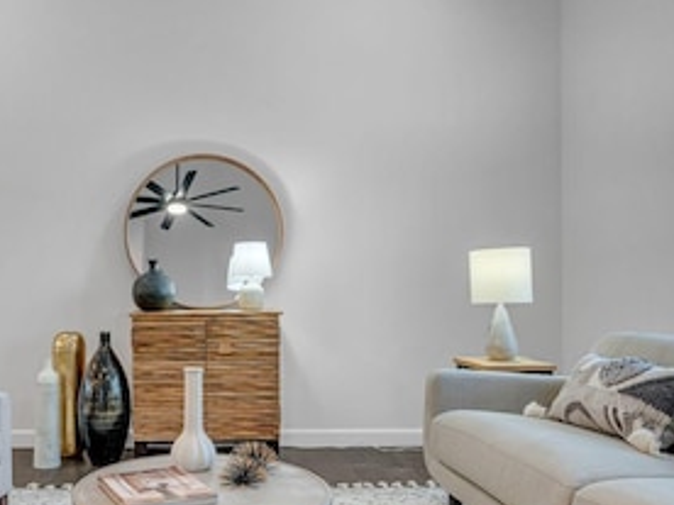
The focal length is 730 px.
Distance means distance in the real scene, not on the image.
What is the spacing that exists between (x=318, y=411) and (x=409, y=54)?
7.11 feet

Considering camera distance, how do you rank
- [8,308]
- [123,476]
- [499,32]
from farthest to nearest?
[499,32]
[8,308]
[123,476]

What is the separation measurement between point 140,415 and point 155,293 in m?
0.67

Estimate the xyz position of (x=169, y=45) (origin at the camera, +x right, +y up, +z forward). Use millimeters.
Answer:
(-991, 1221, 4219)

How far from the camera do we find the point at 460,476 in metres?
2.85

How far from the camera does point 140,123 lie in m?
4.16

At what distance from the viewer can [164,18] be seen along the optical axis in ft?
13.8

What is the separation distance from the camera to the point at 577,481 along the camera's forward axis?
218cm

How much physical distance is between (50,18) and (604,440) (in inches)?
138

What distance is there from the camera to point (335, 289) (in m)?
4.38

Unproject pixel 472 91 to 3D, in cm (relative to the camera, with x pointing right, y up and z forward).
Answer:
(75, 94, 464)

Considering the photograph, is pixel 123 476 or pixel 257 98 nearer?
pixel 123 476

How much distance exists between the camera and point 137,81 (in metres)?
4.16

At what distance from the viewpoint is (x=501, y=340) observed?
388 centimetres

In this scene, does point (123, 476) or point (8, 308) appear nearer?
point (123, 476)

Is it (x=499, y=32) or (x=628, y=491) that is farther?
(x=499, y=32)

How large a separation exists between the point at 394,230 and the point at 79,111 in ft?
6.50

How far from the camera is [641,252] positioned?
415cm

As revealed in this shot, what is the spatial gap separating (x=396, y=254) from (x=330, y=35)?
4.43 ft

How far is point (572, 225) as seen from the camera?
4.66 meters

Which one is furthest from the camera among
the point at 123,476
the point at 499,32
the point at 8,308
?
the point at 499,32

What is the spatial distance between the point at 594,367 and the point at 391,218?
178 cm

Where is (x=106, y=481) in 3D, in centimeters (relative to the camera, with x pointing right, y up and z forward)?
(-59, -60, 178)
